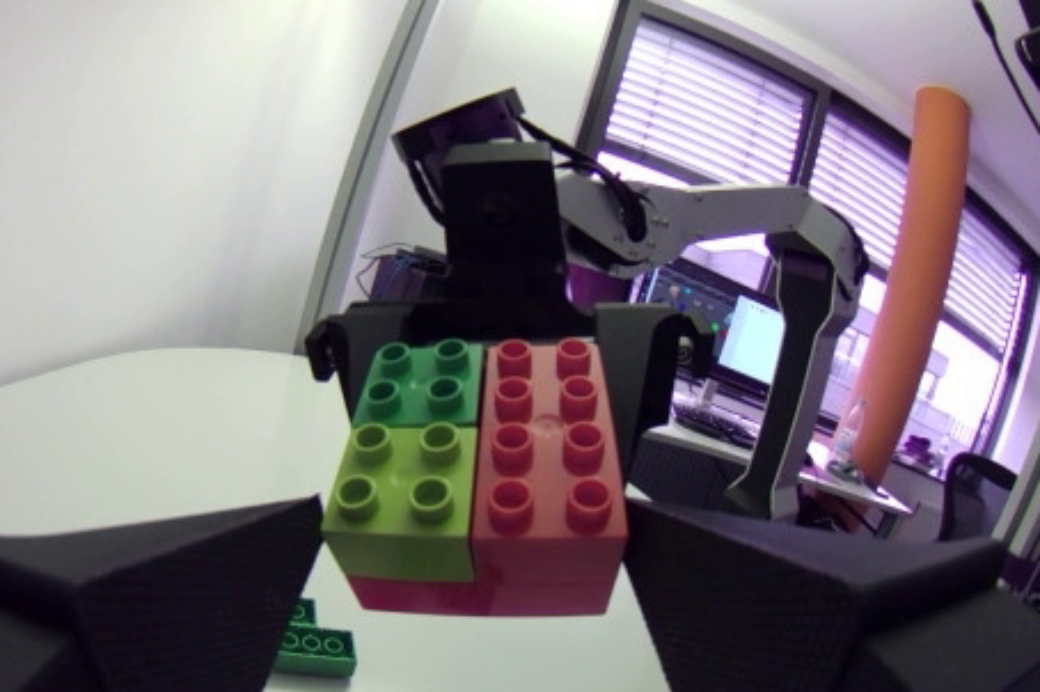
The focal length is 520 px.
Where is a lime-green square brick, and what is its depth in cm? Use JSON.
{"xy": [399, 507], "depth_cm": 10.4}
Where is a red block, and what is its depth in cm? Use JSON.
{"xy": [546, 539], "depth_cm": 9.6}
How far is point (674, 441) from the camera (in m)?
1.326
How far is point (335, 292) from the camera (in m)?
1.017
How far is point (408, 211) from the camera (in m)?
2.109
